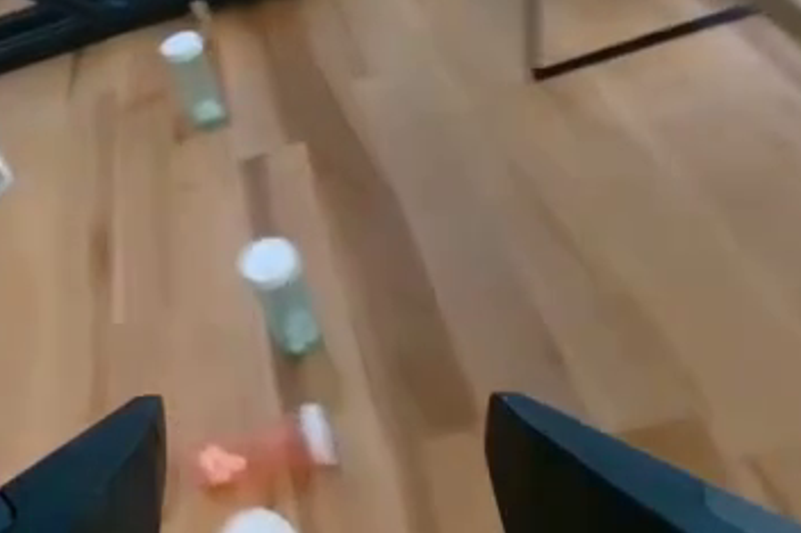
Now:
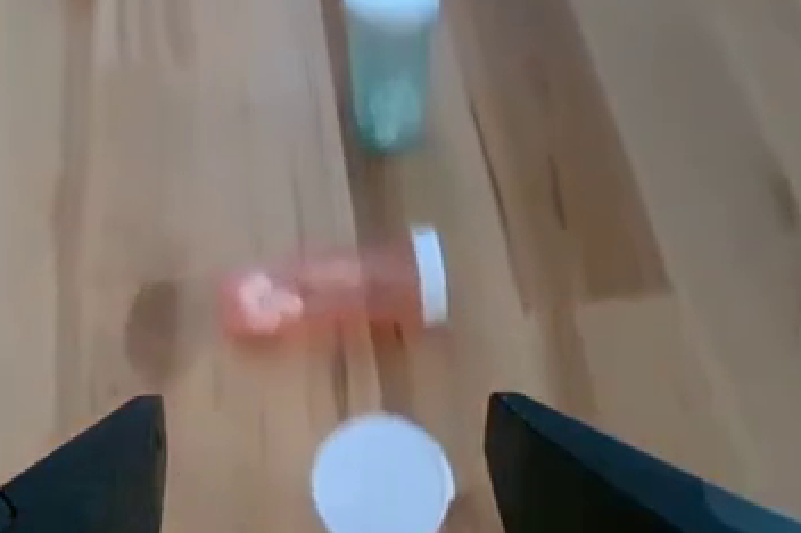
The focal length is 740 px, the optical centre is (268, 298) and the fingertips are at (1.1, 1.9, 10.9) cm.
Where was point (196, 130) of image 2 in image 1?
[176, 356]
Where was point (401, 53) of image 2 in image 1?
[293, 298]
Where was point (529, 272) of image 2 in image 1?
[389, 422]
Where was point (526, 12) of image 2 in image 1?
[389, 257]
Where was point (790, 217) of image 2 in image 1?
[561, 369]
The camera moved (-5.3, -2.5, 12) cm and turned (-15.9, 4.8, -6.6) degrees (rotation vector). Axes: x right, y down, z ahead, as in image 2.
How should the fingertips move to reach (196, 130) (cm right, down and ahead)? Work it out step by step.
In image 1: (176, 356)
Lens distortion: small
Corrected for the turn = (176, 356) rotated by (15.9, -4.8, 6.6) degrees = (115, 133)
Parallax in x = 115 - 196 = -81 px
Pixels from centre = 115 - 268 = -153 px
Depth = (focal length * move right - pixels from centre * move ahead) / parallax = (740 * (-5.3) - (-153) * 12) / (-81) = (-3922 - (-1836)) / (-81) = -2086 / (-81) = 25.8 cm
Right of the camera = (x - centre x) * depth / focal length = (196 - 268) * 25.8 / 740 = -2.5 cm
Down from the camera = (y - centre y) * depth / focal length = (130 - 298) * 25.8 / 740 = -5.9 cm
From the fingertips = (right, down, depth) - fingertips = (-2.5, -5.9, 25.8) - (1.1, 1.9, 10.9) = (-3.6, -7.8, 14.9) cm
Between the fingers? no
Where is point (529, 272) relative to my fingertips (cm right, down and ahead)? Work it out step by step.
In image 1: (389, 422)
Lens distortion: small
Corrected for the turn = (389, 422) rotated by (15.9, -4.8, 6.6) degrees = (322, 225)
Parallax in x = 322 - 529 = -207 px
Pixels from centre = 322 - 268 = 54 px
Depth = (focal length * move right - pixels from centre * move ahead) / parallax = (740 * (-5.3) - 54 * 12) / (-207) = (-3922 - 648) / (-207) = -4570 / (-207) = 22.1 cm
Right of the camera = (x - centre x) * depth / focal length = (529 - 268) * 22.1 / 740 = 7.8 cm
Down from the camera = (y - centre y) * depth / focal length = (272 - 298) * 22.1 / 740 = -0.8 cm
From the fingertips = (right, down, depth) - fingertips = (7.8, -0.8, 22.1) - (1.1, 1.9, 10.9) = (6.7, -2.7, 11.2) cm
Between the fingers? no
